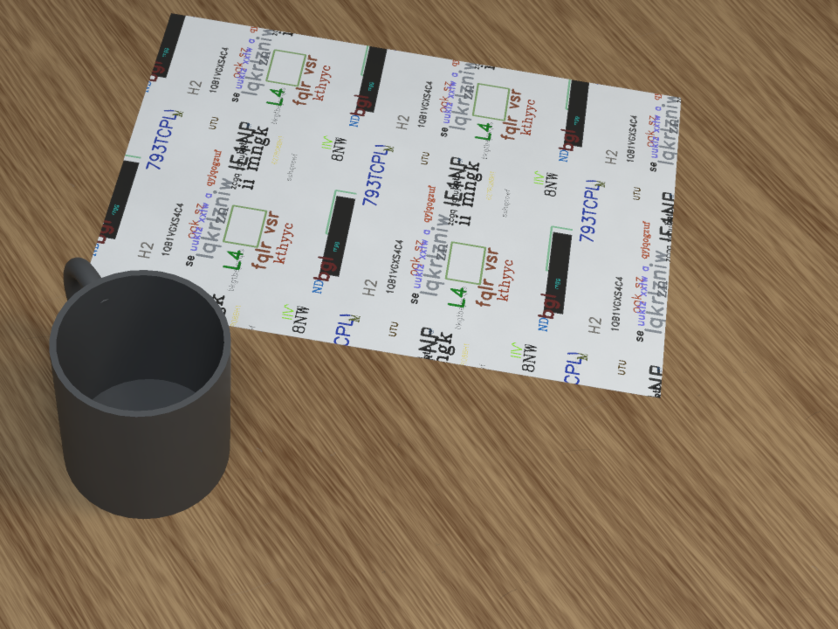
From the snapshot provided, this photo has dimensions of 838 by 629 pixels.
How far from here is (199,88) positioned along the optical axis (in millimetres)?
978

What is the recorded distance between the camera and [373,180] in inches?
37.42

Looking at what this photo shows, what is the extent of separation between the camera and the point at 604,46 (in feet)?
3.371

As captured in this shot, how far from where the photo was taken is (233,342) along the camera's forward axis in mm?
879

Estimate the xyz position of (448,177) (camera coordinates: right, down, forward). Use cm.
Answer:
(1.6, -7.4, 95.6)

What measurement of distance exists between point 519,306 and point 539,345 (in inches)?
1.02

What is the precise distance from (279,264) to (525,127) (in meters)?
0.169

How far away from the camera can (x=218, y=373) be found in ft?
2.503

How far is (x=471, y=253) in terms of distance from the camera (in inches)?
36.49

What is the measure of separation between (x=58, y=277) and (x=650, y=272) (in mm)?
308

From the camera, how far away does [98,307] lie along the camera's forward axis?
79.7 cm

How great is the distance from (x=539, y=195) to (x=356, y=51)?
0.142m

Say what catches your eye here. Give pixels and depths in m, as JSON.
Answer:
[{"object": "mug", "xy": [141, 367], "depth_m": 0.848}]

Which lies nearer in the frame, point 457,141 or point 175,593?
point 175,593

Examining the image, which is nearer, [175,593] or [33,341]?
[175,593]

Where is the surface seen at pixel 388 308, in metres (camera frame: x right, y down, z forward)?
(-0.016, -0.003, 0.900)

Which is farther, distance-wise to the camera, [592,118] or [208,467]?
[592,118]

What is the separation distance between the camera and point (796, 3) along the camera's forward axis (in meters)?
1.065
